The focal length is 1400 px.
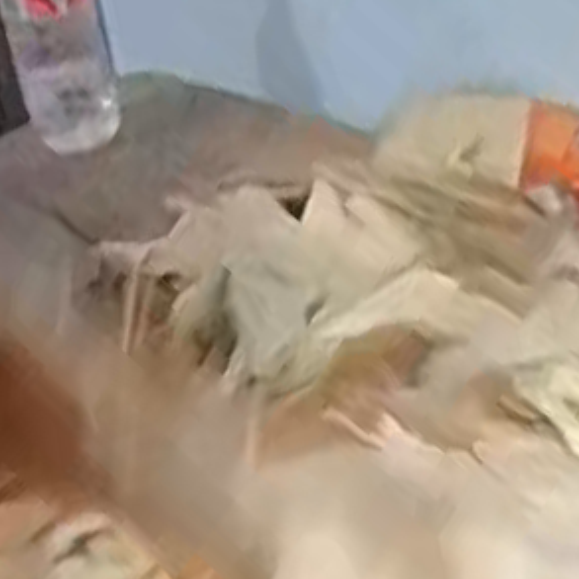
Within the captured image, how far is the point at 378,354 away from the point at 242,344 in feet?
0.252

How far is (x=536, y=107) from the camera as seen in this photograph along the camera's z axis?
84.6 cm

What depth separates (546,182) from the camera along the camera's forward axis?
844mm

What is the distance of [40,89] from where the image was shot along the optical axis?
42.41 inches

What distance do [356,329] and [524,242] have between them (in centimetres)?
9.9

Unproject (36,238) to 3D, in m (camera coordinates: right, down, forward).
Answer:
(-0.141, -0.028, 0.784)

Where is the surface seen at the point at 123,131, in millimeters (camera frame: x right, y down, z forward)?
(-133, -125, 1137)

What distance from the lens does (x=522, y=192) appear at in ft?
2.803

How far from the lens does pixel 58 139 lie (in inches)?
43.30

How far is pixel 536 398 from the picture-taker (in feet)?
1.455

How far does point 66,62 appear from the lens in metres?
1.082

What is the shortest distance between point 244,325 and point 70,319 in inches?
3.91

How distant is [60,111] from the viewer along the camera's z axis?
108.3cm

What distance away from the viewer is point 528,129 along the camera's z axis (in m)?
0.858

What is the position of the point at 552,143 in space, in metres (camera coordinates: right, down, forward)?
(0.155, -0.086, 0.844)
